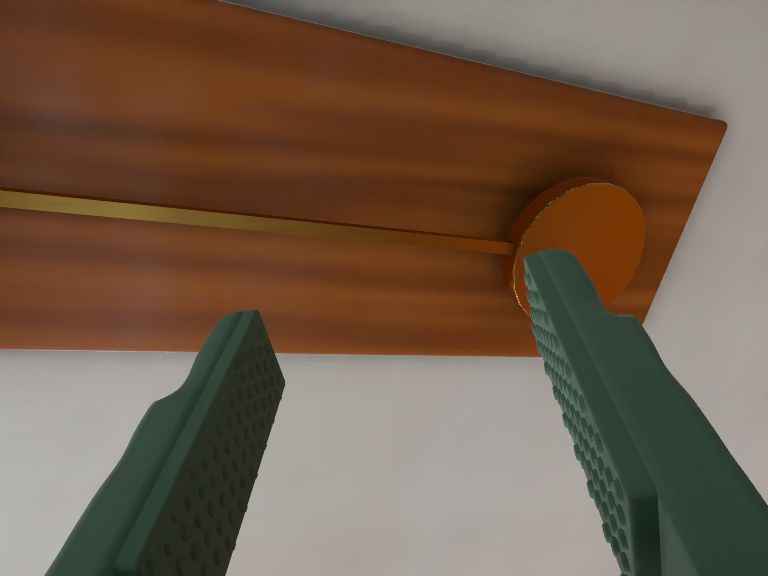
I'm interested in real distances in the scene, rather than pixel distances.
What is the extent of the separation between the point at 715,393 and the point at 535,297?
43.9cm

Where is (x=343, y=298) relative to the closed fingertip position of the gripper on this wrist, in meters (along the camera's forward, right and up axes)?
(0.160, -0.024, -0.001)

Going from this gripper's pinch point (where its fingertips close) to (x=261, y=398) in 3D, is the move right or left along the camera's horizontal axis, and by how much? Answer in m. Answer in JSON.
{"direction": "left", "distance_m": 0.030}

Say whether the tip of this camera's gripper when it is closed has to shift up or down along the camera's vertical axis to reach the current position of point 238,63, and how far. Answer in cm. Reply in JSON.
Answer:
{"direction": "up", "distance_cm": 9.6}

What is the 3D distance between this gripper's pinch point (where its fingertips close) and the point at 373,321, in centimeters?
17.3

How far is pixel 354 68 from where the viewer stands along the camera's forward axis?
0.846 ft

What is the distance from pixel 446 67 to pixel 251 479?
0.215 m

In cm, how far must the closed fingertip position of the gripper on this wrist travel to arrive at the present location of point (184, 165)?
14.9

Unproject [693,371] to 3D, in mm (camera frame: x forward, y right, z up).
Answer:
(455, 237, -64)

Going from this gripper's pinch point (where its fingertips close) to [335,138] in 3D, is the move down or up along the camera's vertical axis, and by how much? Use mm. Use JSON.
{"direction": "up", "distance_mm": 72}

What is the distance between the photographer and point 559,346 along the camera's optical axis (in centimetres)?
10.0

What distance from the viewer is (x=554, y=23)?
0.295 meters

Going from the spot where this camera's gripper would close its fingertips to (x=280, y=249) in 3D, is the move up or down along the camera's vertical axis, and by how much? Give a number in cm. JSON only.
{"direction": "up", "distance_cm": 2.3}

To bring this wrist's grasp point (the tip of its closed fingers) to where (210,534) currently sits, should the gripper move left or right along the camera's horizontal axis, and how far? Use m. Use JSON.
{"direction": "left", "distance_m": 0.031}

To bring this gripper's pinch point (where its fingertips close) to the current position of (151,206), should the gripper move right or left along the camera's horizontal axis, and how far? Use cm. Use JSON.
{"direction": "left", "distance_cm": 9.3}

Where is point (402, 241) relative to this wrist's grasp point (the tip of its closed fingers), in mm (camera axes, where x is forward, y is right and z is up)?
(126, 5, 26)

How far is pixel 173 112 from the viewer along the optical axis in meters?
0.241

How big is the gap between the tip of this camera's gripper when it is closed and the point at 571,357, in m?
0.059

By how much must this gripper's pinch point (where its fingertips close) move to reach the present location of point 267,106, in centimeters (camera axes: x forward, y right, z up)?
(10.6, -5.3, 8.2)

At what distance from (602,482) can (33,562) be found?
358 mm
